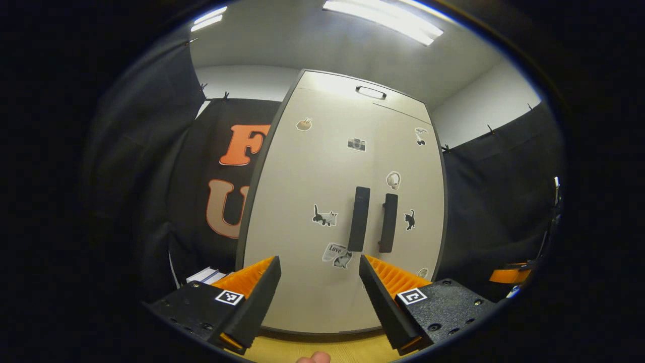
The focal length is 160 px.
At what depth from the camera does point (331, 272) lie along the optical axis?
285 mm

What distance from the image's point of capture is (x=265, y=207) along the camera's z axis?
0.305 metres

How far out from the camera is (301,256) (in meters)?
0.287

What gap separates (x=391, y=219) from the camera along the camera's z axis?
1.002 feet

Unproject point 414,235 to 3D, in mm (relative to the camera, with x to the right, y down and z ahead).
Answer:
(227, 141, 327)

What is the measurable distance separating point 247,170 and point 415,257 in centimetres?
82.7

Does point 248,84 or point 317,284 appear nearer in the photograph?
point 317,284

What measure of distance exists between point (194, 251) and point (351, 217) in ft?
2.997

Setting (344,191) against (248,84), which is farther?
(248,84)

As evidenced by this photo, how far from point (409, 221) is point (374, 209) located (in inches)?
4.01

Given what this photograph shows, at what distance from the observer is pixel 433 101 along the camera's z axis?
1320 mm

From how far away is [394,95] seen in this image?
474 mm

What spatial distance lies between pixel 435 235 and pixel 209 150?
1125 mm

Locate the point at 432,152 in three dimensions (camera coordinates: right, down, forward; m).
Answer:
(0.349, -0.114, 0.409)

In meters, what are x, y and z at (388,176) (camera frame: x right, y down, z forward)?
(0.161, -0.020, 0.363)

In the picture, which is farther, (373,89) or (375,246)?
(373,89)

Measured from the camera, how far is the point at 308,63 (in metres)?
1.351

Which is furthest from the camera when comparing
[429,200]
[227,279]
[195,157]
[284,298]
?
[195,157]

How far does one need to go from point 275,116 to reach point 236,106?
79.3 cm

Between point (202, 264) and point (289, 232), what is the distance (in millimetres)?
814

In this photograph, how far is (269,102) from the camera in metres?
0.918

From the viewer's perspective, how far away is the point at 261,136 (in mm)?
839

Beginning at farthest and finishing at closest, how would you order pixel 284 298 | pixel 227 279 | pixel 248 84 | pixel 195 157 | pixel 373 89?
pixel 248 84 → pixel 195 157 → pixel 373 89 → pixel 284 298 → pixel 227 279
